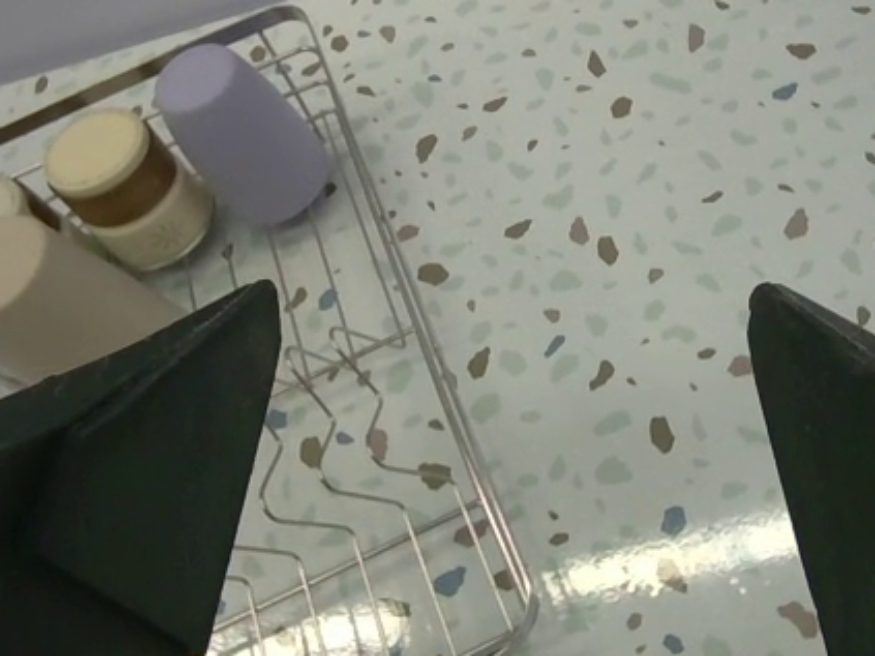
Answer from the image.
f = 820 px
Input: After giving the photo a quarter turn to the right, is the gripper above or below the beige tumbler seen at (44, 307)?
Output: below
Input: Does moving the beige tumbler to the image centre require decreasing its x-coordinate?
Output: no
